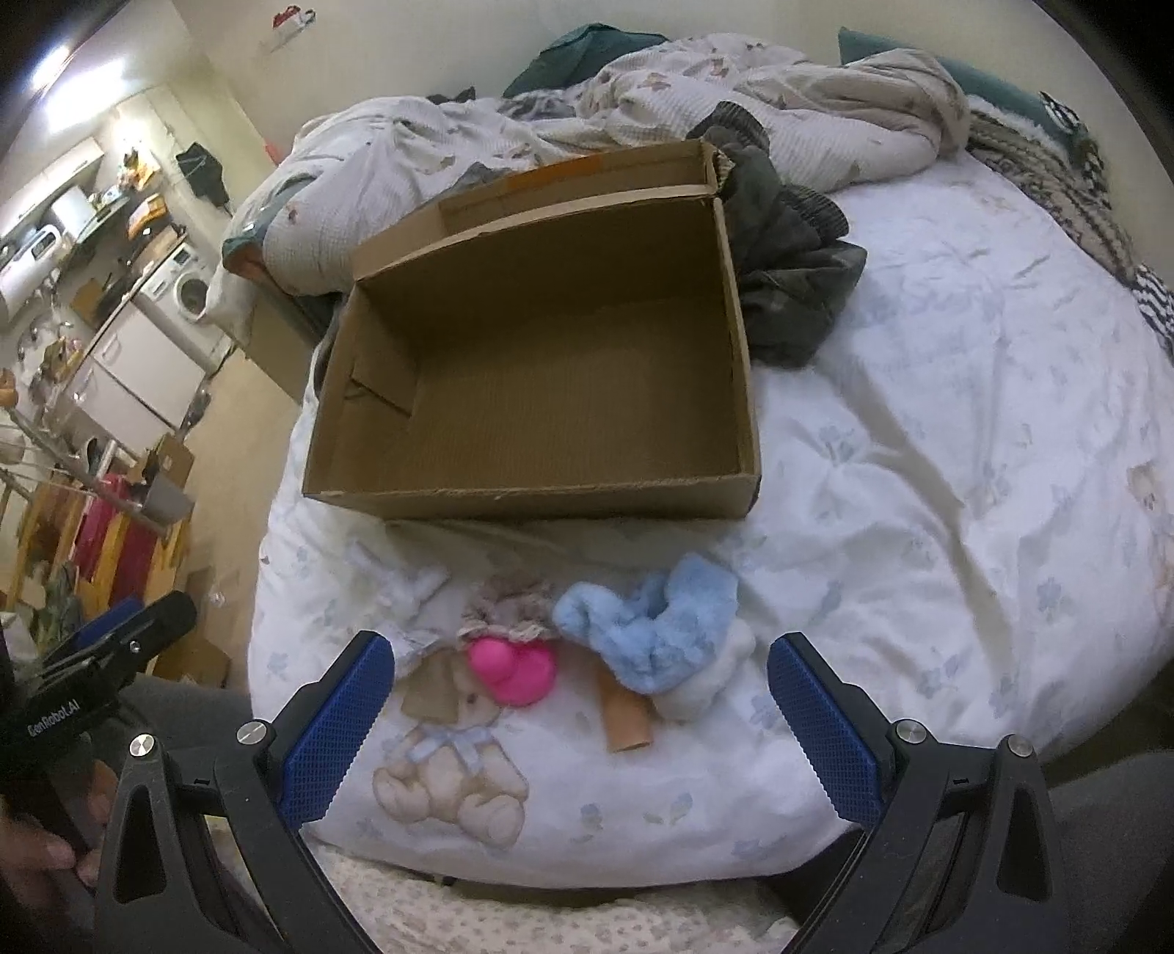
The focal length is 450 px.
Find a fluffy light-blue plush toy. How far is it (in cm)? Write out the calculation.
Location: (654, 637)
Edges: (588, 646), (736, 606)
Span in the image = √((736 - 588)² + (646 - 606)²) = 153 px
Real span ≈ 7.4 cm
Depth = focal length · real span / span in the image = 450 · 7.4 / 153 = 21.8 cm
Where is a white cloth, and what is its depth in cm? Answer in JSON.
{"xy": [960, 521], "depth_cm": 21.3}
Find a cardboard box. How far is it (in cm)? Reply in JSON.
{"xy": [540, 349], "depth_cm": 35.4}
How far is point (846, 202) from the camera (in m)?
0.40
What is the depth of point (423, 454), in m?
0.36
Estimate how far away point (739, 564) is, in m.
0.24
